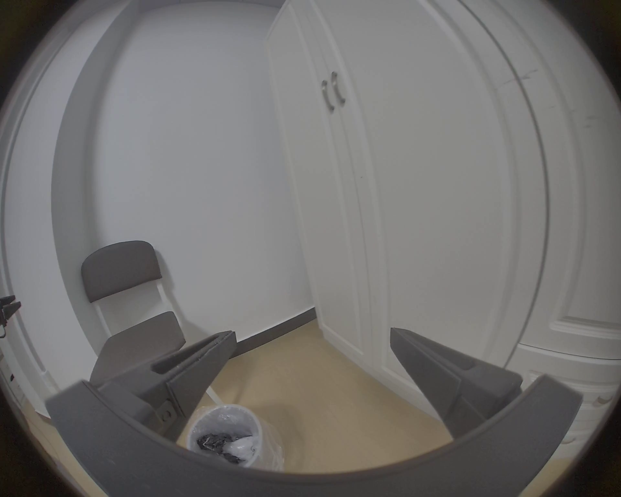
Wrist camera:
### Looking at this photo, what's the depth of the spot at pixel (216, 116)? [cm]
69.3

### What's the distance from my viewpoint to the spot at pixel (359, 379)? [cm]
61.4

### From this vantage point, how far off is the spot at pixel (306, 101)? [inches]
18.4

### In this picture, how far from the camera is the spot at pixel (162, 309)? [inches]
25.3

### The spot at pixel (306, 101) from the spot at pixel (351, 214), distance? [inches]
17.2

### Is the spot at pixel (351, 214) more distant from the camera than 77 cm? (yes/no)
no

